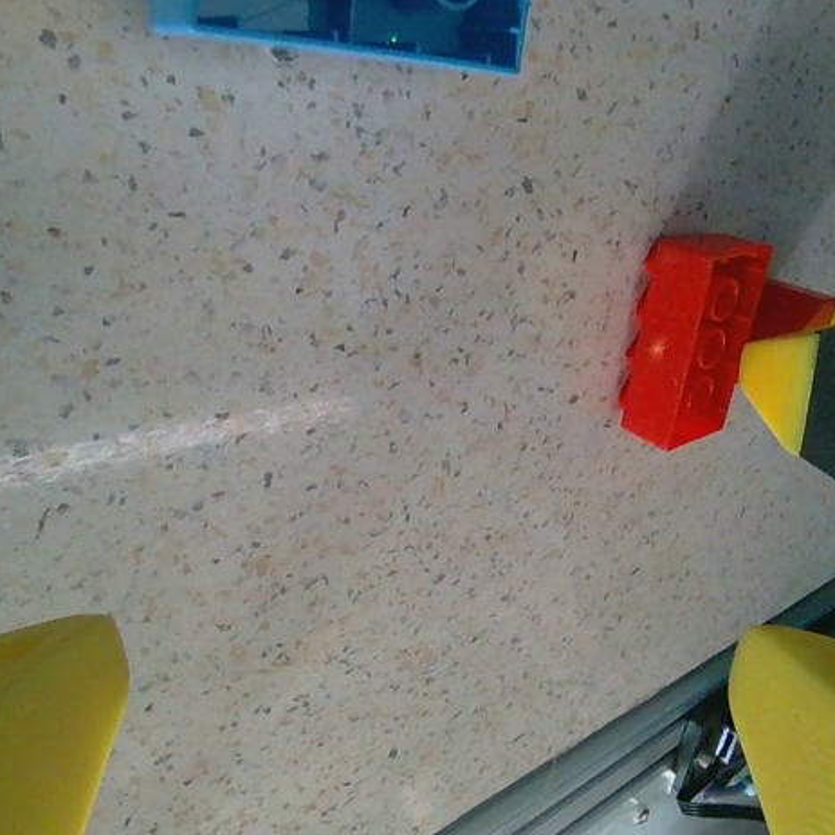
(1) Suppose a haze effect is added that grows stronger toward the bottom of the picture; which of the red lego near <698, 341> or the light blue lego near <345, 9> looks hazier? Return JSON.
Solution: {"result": "the red lego"}
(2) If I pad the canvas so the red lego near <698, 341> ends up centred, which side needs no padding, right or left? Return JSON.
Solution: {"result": "left"}
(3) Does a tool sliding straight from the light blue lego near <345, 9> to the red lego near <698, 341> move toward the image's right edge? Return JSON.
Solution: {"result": "yes"}
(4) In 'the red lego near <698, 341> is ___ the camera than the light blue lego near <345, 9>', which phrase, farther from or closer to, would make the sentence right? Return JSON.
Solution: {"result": "farther from"}
